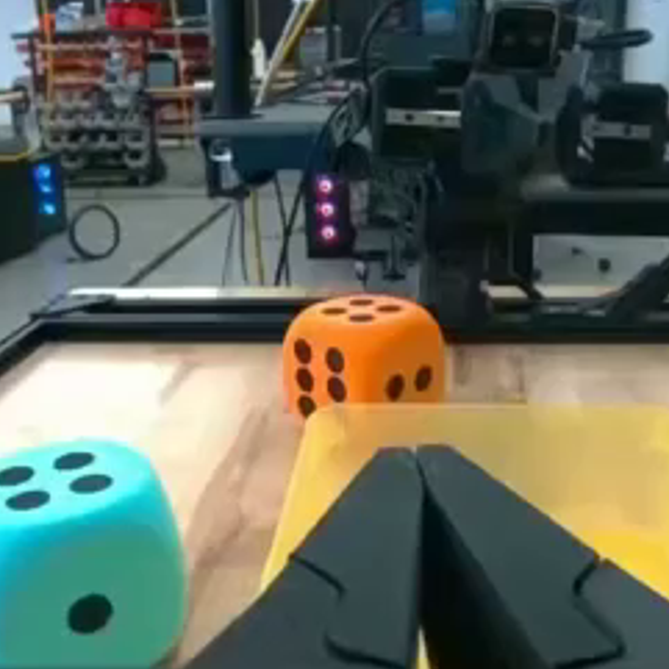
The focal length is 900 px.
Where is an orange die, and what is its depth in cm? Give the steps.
Position in the image: (362, 342)
Edge pixels: (285, 360), (442, 344)
Size in pixels = √((442 − 285)² + (360 − 344)²) = 158 px
Actual size ≈ 10.4 cm
Distance from the camera = focal length × actual size ÷ size in pixels = 900 × 10.4 ÷ 158 = 59.2 cm
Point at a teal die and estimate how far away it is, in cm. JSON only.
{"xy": [70, 559], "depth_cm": 34.2}
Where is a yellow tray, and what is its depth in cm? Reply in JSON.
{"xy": [614, 470], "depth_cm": 47.4}
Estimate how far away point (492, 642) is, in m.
0.073
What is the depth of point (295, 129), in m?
1.283
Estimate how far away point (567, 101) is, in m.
0.567
